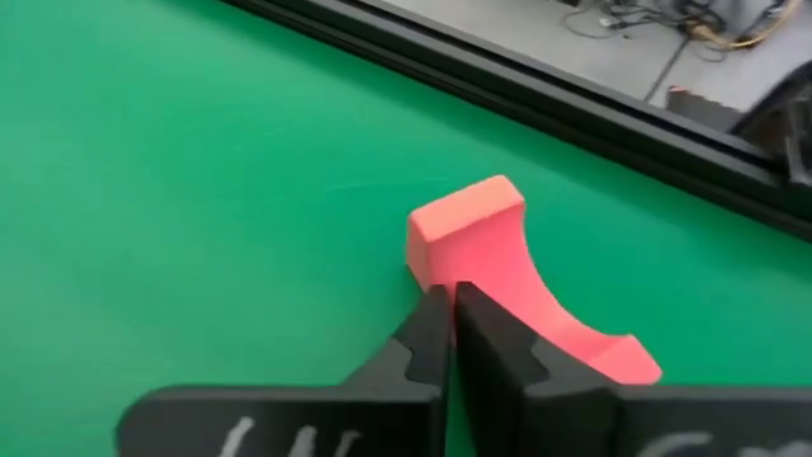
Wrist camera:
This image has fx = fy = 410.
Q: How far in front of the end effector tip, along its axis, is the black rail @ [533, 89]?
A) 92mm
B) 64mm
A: B
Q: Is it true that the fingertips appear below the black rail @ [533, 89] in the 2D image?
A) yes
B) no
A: A
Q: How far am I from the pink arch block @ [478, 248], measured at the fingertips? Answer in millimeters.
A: 17mm.
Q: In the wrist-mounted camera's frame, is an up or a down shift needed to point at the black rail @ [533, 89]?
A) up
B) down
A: A
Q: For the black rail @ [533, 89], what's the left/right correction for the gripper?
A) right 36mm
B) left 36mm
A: A
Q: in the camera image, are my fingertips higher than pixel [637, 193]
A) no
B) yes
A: A
